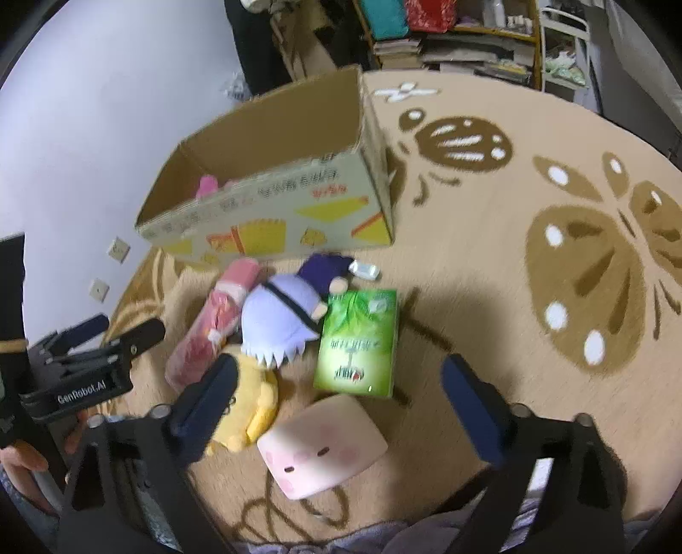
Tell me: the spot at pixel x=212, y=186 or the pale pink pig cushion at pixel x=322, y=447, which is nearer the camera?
The pale pink pig cushion at pixel x=322, y=447
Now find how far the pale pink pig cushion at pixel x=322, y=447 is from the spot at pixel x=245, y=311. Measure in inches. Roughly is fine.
4 in
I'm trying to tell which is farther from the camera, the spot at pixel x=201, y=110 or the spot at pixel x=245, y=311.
The spot at pixel x=201, y=110
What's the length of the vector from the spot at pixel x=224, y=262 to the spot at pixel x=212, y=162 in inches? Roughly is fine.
6 in
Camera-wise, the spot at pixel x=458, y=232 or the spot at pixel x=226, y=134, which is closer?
The spot at pixel x=458, y=232
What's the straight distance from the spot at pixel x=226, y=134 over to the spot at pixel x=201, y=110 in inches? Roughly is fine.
38 in
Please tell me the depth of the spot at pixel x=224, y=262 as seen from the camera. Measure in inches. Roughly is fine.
11 in
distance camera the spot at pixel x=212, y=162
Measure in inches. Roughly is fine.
12 in
